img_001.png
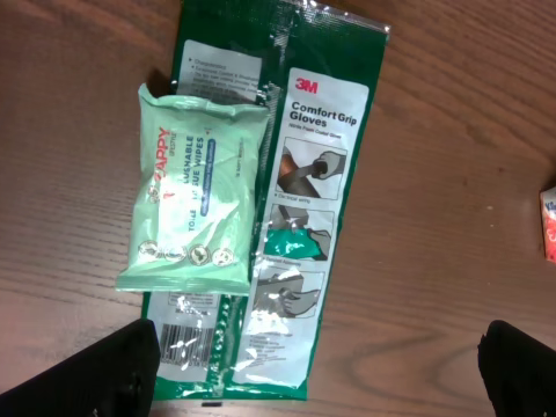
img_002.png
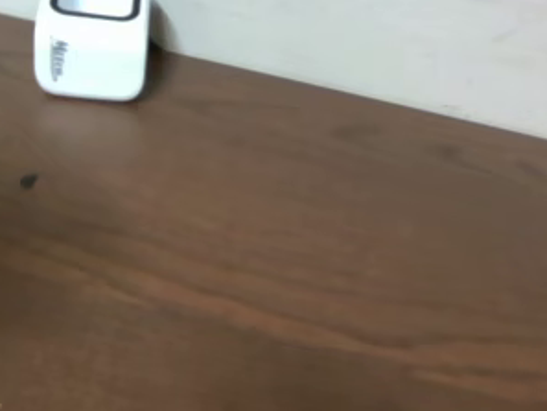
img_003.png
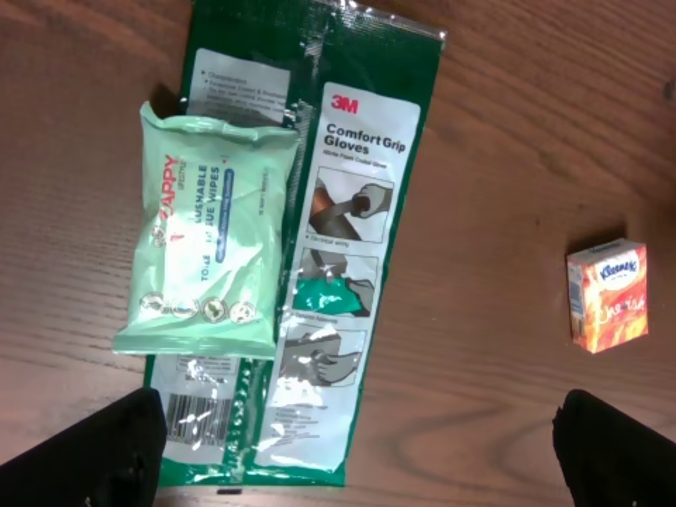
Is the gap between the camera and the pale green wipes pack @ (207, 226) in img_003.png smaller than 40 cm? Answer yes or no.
yes
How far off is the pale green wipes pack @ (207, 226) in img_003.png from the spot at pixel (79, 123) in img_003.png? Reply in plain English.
Somewhere around 8.7 cm.
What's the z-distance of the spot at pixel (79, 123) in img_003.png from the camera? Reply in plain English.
Roughly 24.1 cm from the viewpoint.
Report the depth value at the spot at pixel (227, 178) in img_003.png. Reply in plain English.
It's roughly 23.0 cm from the lens.
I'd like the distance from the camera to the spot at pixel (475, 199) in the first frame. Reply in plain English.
31.7 cm.
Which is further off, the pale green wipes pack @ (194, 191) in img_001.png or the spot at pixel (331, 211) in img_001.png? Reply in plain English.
I'd go with the spot at pixel (331, 211) in img_001.png.
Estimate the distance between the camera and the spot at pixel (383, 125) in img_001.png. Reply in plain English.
The spot at pixel (383, 125) in img_001.png sits about 28.7 cm away.
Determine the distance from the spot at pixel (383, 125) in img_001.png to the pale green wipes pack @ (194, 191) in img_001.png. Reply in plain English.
Somewhere around 15.2 cm.
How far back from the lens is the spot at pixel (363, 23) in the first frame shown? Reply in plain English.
26.0 cm.
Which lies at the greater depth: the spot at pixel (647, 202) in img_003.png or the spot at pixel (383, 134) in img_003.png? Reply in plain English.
The spot at pixel (647, 202) in img_003.png, it's more distant.
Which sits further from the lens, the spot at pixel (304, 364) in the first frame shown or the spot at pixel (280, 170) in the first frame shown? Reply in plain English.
I'd go with the spot at pixel (304, 364) in the first frame shown.
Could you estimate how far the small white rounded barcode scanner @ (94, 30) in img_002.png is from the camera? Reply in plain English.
It's roughly 46.1 cm from the lens.
